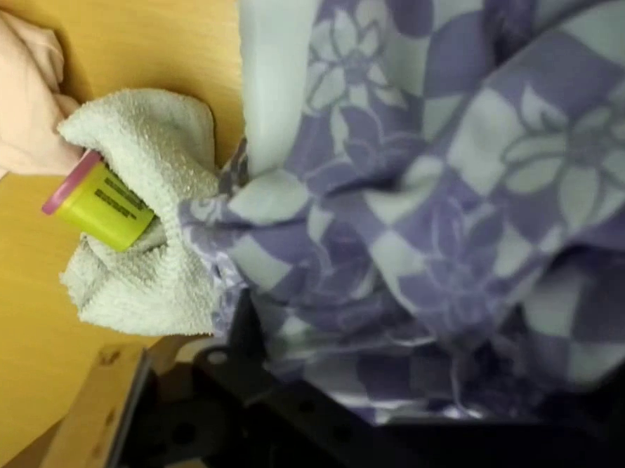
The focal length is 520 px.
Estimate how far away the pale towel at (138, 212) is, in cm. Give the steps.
Physical span ≈ 15.5 cm
Endpoints: (137, 90), (140, 334)
Span in the image = √((140 − 137)² + (334 − 90)²) = 244 px
Depth = focal length × physical span ÷ span in the image = 520 × 15.5 ÷ 244 = 33.0 cm
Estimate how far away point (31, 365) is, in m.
0.516
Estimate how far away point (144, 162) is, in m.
0.288
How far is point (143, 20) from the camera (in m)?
0.311
